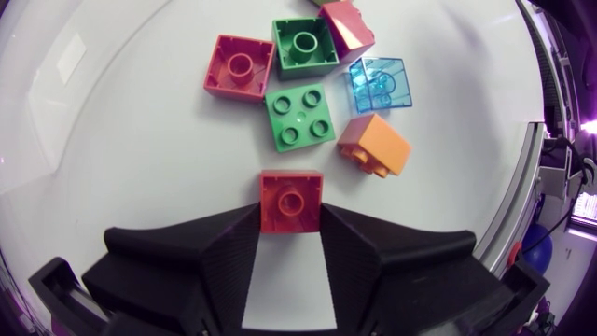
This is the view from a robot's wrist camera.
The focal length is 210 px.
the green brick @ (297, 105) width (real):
0.031 meters.
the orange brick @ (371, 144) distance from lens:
0.102 meters.
